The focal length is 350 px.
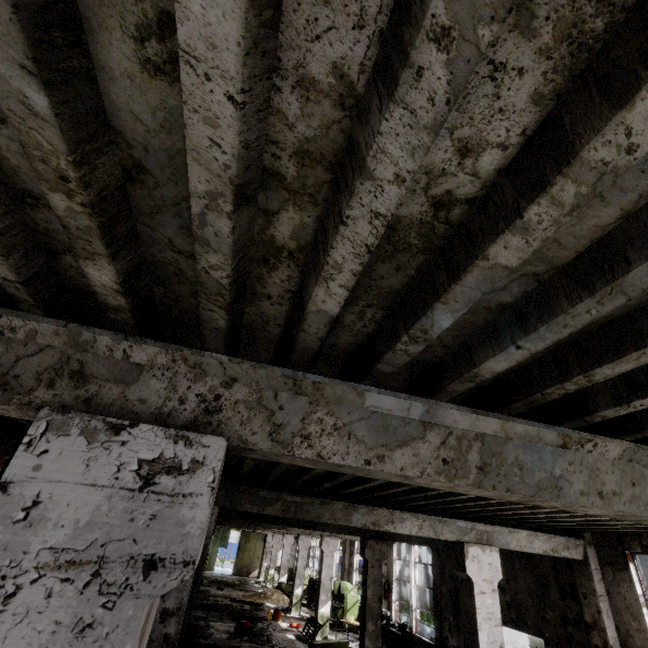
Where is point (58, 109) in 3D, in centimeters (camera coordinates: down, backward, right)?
(-62, -100, -77)

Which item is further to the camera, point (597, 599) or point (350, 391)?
point (597, 599)

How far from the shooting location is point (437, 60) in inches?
30.5

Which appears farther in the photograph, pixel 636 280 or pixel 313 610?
pixel 313 610

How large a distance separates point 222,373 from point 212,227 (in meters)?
0.84

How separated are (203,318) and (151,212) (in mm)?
604

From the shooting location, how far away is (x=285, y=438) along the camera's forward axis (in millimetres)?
1895

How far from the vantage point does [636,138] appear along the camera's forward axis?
0.86 meters

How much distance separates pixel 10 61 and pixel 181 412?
1.46m

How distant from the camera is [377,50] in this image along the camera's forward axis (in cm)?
91

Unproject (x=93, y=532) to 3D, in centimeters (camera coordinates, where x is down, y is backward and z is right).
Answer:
(83, -143, -92)

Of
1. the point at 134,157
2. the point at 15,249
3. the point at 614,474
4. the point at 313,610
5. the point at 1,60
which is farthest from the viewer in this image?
the point at 313,610

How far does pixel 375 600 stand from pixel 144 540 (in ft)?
44.0

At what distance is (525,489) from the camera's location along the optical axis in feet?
6.96

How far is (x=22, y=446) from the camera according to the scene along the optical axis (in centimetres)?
150

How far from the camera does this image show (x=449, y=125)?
105cm

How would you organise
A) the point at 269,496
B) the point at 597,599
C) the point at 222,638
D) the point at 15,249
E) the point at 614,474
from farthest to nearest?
1. the point at 222,638
2. the point at 597,599
3. the point at 269,496
4. the point at 614,474
5. the point at 15,249

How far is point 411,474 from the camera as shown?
200cm

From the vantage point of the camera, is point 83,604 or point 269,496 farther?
point 269,496

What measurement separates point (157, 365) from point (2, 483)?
718 mm

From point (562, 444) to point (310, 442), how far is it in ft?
5.21

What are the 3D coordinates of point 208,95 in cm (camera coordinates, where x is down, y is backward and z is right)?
(-60, -90, -30)

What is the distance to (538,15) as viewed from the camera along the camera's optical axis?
2.66 ft
